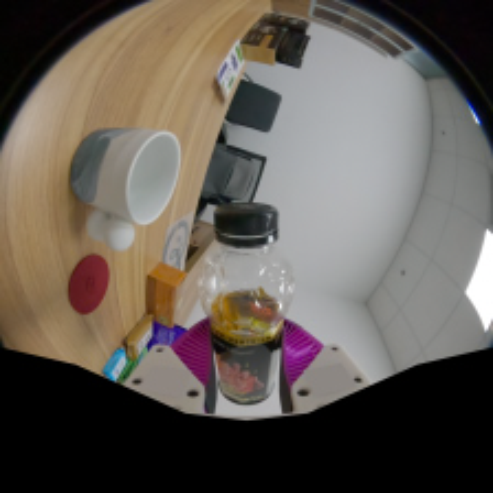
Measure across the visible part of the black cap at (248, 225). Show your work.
Actual size ≈ 3.3 cm
Opposite edges: (214, 225), (278, 225)
Size in pixels = 278 - 214 = 64 px
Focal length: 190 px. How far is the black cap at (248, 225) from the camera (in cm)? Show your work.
Depth = focal length × actual size / size in pixels = 190 × 3.3 / 64 = 9.8 cm
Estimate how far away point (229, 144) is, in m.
1.433
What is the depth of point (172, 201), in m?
0.408
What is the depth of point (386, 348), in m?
1.279
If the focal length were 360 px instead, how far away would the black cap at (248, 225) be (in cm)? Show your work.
Depth = focal length × actual size / size in pixels = 360 × 3.3 / 64 = 18.6 cm
